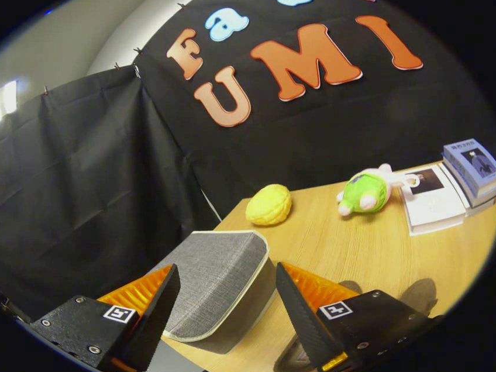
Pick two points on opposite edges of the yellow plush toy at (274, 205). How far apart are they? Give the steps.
Actual size ≈ 14.2 cm
Edge pixels: (247, 205), (290, 205)
Size in pixels = 290 - 247 = 43 px
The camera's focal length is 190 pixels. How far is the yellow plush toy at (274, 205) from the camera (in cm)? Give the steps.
Distance from the camera = focal length × actual size / size in pixels = 190 × 14.2 / 43 = 62.7 cm
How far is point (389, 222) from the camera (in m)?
0.33
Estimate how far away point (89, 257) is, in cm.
72.8
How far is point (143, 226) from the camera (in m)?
0.93
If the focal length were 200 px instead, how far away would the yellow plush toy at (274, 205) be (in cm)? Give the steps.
Distance from the camera = focal length × actual size / size in pixels = 200 × 14.2 / 43 = 66.0 cm
